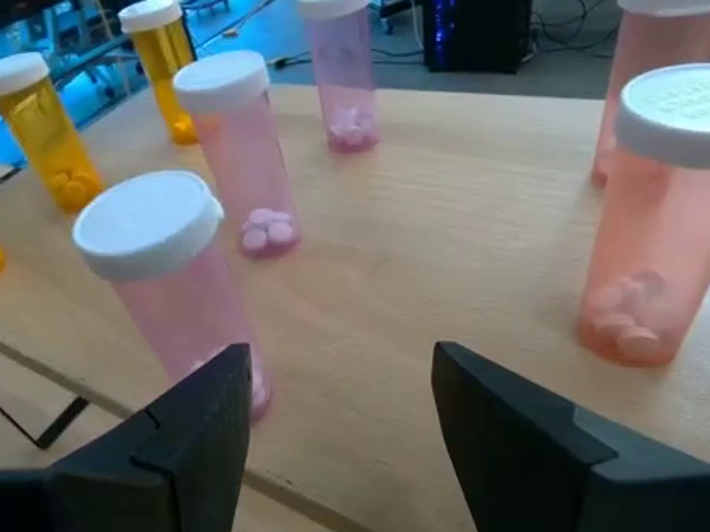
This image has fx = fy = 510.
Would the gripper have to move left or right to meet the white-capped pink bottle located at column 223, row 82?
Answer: left
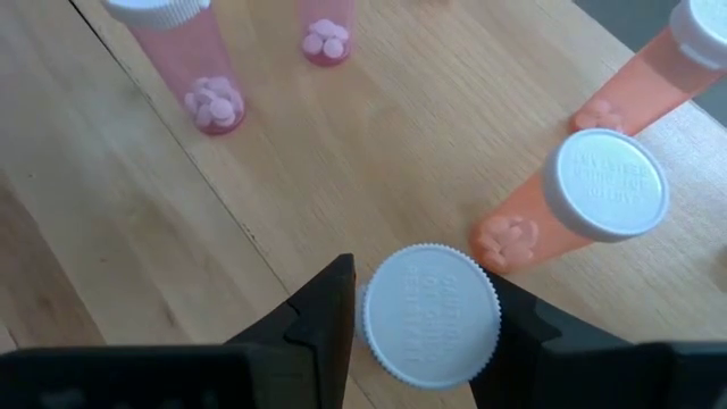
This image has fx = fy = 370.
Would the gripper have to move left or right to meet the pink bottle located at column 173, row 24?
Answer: left
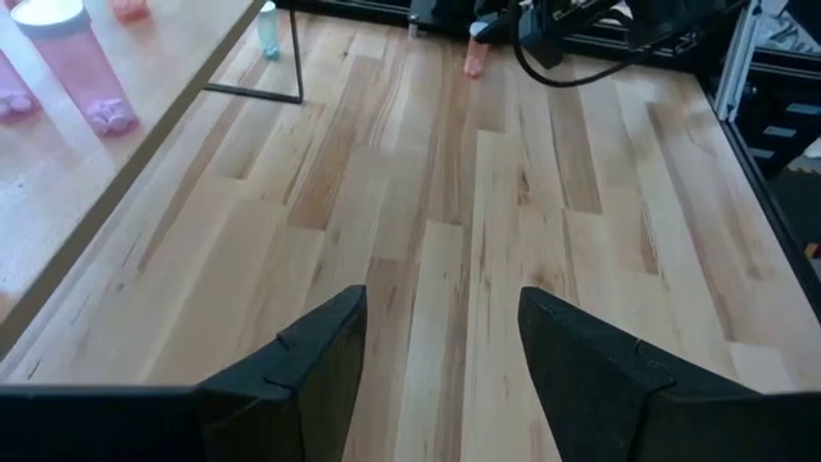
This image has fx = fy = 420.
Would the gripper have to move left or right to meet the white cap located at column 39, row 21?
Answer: left
